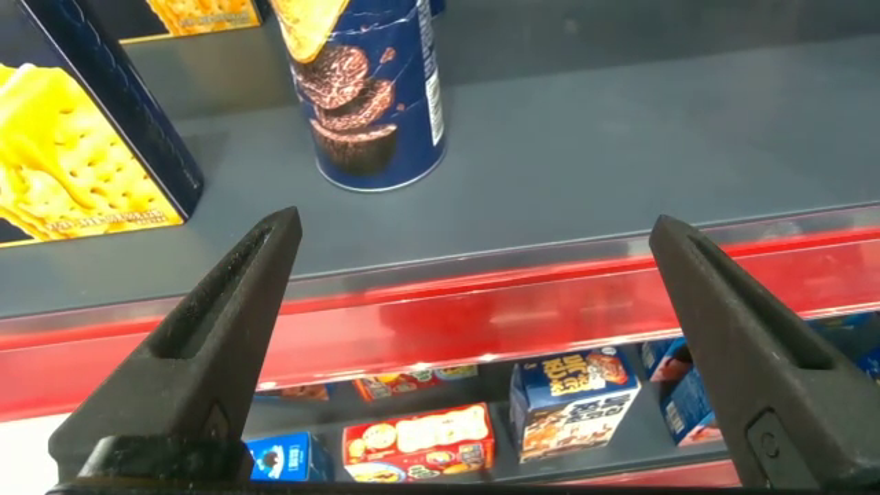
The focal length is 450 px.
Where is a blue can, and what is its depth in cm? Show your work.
Position in the image: (373, 96)
Opposite edges: (299, 97), (440, 91)
Apparent span = √((440 - 299)² + (97 - 91)²) = 141 px
Physical span ≈ 6.1 cm
Distance from the camera = focal length × physical span / apparent span = 450 × 6.1 / 141 = 19.5 cm
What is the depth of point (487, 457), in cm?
47.1
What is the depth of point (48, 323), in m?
0.185
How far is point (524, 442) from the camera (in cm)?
45.5
